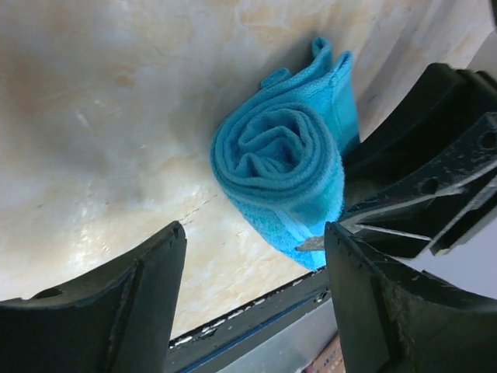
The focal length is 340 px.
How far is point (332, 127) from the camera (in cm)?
18.0
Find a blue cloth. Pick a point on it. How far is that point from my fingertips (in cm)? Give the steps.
Where the fingertips would meet: pixel (254, 230), depth ≈ 14.9 cm
Blue cloth: pixel (281, 141), depth ≈ 15.0 cm
Ahead = object depth − fingertip depth = 15.0 − 14.9 = 0.1 cm
Right of the fingertips ≈ 1.2 cm
Down from the fingertips ≈ -3.9 cm
Straight-line distance = √(ahead² + right² + down²) = √(0.1² + 1.2² + (-3.9)²) = 4.1 cm
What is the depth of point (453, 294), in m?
0.073
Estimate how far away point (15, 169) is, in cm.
10.9
